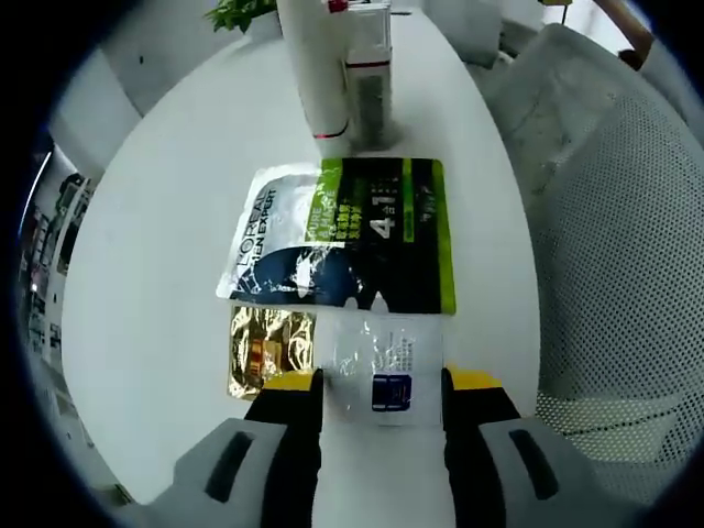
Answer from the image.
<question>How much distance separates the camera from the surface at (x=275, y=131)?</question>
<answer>Looks like 7.8 in.</answer>
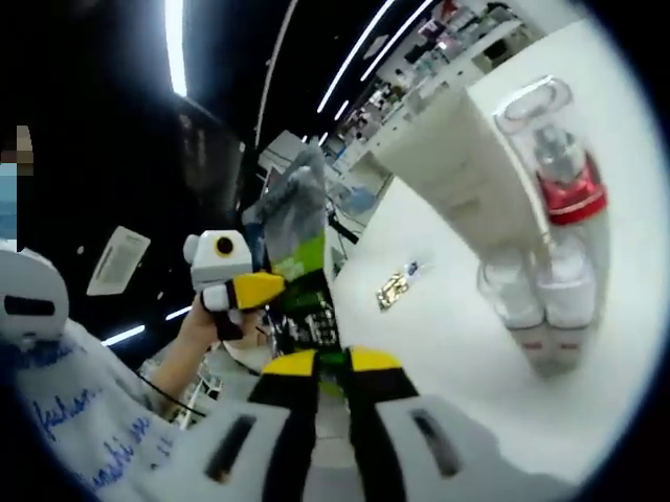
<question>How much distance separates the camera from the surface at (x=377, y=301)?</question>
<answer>Looks like 14.9 in.</answer>
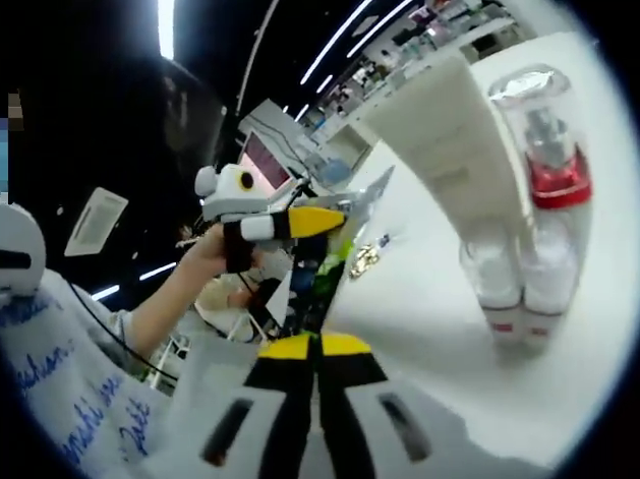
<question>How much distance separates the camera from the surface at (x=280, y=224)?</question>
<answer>Looks like 7.8 in.</answer>
